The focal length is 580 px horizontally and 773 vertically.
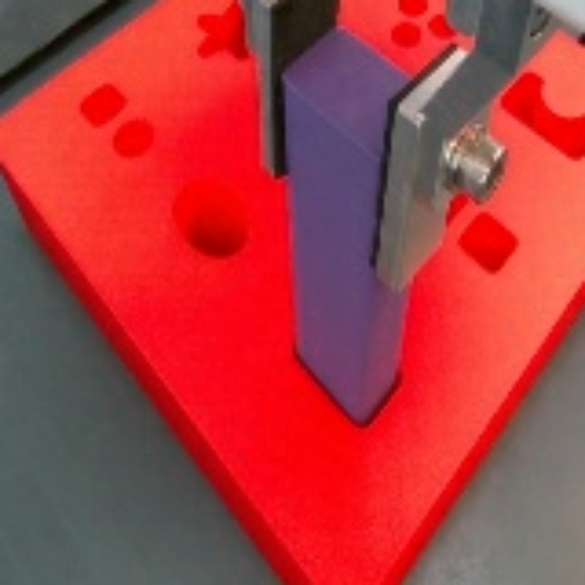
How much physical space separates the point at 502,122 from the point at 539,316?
0.079m

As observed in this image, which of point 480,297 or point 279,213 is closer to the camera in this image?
point 480,297

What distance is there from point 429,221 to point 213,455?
0.103m

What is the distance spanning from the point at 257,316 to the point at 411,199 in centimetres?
10.3

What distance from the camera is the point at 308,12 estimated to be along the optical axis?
137mm

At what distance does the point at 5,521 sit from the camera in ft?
0.771

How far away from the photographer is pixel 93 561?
22.6 cm

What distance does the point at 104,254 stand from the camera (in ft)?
0.755

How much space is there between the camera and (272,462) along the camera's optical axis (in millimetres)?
188

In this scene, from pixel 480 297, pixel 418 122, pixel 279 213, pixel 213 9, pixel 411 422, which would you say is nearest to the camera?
pixel 418 122

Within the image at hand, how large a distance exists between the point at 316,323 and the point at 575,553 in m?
0.129

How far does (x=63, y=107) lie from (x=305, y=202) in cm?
16.8

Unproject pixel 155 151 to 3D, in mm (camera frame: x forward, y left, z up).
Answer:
(255, 60, 46)

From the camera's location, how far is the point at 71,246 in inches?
9.18

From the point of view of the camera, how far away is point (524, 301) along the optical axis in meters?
0.211

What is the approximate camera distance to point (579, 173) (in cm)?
23.9

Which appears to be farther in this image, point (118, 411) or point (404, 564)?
point (118, 411)

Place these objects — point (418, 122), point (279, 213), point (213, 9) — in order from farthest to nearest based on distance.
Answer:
1. point (213, 9)
2. point (279, 213)
3. point (418, 122)

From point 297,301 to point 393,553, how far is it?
0.215 feet

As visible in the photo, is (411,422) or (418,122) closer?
(418,122)

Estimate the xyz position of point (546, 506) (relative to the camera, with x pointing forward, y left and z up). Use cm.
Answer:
(22.6, -10.3, -6.5)

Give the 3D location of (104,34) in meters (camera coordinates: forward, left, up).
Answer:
(0.380, 0.123, 0.126)

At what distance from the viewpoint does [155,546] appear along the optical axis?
227 millimetres
